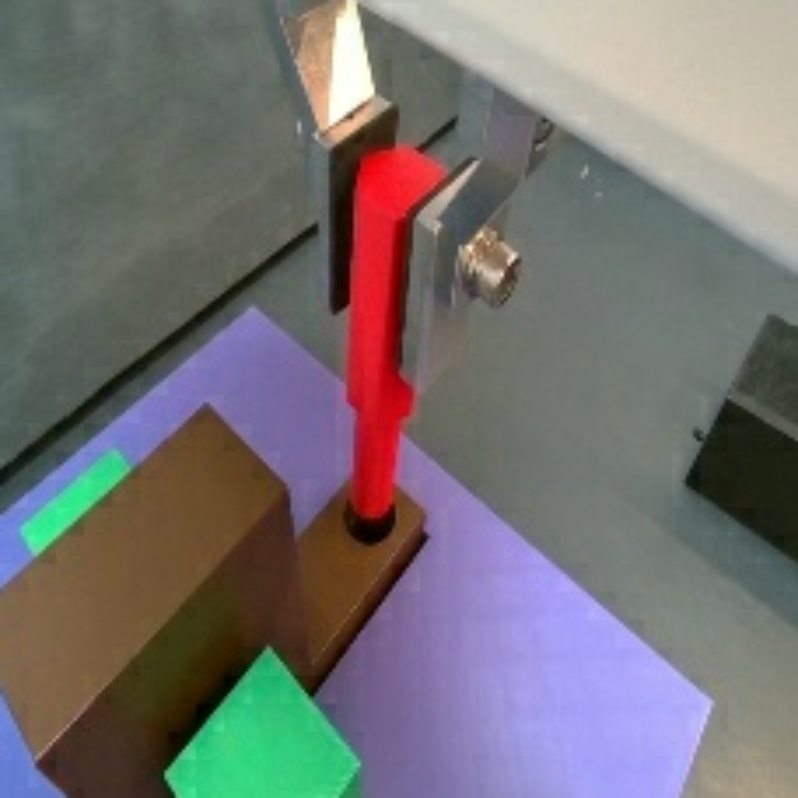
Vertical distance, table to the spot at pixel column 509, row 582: 5.3 cm
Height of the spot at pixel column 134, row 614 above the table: 13.2 cm
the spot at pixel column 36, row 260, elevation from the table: 5.4 cm
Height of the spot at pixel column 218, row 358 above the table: 5.4 cm
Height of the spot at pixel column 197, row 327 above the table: 0.0 cm
